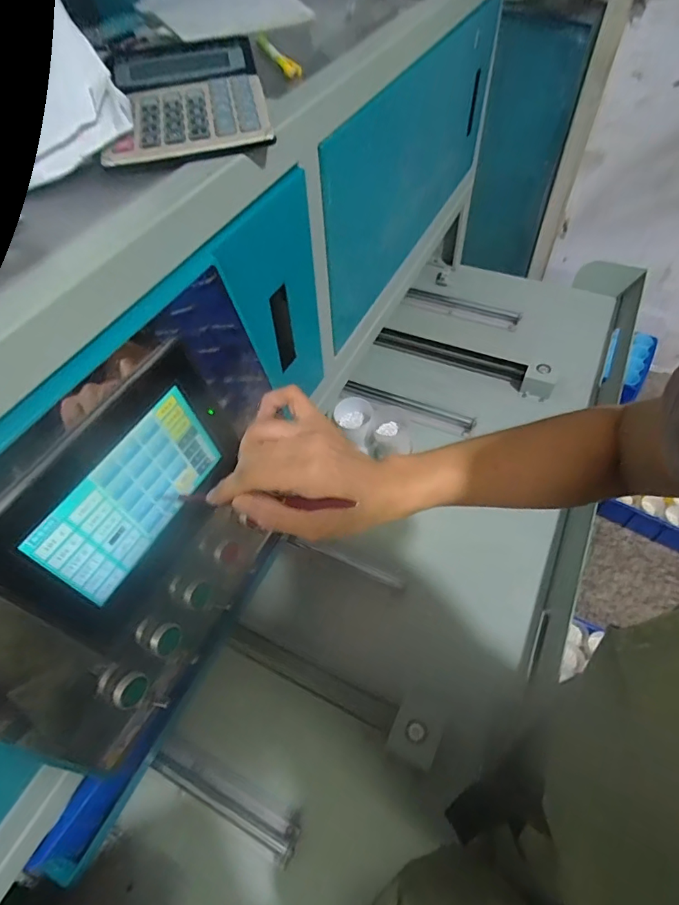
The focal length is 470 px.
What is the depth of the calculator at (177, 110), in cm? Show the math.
Edges: (100, 158), (274, 133)
Real size ~ 15.8 cm
Size in the image = sqrt((274 - 100)**2 + (158 - 133)**2) = 176 px
Depth = focal length * real size / size in the image = 470 * 15.8 / 176 = 42.2 cm
